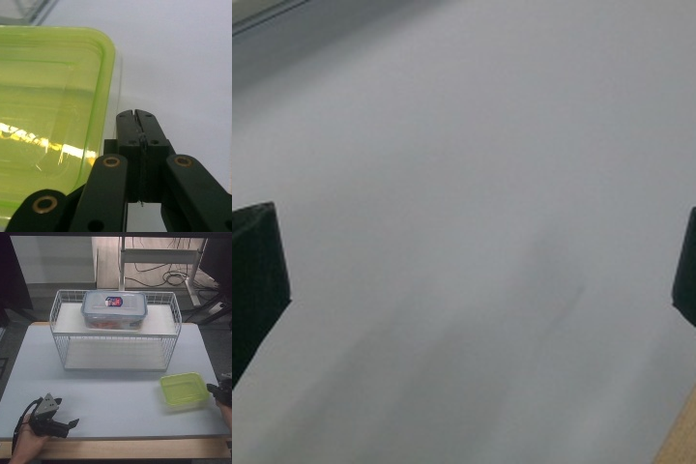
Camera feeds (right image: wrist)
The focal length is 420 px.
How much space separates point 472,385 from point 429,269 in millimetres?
42

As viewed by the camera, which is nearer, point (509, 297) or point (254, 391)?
point (254, 391)

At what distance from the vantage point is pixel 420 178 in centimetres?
17.0

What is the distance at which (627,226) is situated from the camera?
6.50 inches

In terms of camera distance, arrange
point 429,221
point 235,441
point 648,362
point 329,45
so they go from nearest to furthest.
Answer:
point 235,441 → point 648,362 → point 429,221 → point 329,45

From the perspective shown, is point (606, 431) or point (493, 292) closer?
point (606, 431)

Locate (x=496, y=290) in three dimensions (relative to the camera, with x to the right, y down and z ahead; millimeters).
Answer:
(11, 21, 147)

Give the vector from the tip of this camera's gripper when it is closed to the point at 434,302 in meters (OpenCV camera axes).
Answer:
(-0.017, 0.022, 0.031)

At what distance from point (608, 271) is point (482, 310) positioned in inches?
1.93

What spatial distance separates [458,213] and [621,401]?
0.084m

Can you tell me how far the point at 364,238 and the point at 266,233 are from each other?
2.73 inches

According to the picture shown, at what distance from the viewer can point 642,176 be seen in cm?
17.9

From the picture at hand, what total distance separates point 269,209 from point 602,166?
13.9cm

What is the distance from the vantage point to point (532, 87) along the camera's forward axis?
0.204m

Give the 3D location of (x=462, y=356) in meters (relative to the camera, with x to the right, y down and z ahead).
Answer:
(0.000, 0.040, 0.134)

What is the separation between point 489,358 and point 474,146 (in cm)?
9.1

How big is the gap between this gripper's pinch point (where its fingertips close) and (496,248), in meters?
0.044

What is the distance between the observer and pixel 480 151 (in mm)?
180

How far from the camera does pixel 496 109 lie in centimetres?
19.4

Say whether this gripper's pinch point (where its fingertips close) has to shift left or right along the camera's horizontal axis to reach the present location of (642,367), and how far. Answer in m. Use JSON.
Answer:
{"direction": "right", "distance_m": 0.051}

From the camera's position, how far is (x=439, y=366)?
5.17 inches

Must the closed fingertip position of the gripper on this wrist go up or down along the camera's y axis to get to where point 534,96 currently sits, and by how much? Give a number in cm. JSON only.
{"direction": "up", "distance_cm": 6.7}

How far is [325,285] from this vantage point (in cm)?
14.3

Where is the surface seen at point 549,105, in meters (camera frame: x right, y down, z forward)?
(0.040, -0.060, 0.198)

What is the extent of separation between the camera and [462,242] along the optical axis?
0.511 feet

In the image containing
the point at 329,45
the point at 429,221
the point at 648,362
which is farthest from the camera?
the point at 329,45

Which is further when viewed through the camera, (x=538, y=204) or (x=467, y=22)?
(x=467, y=22)
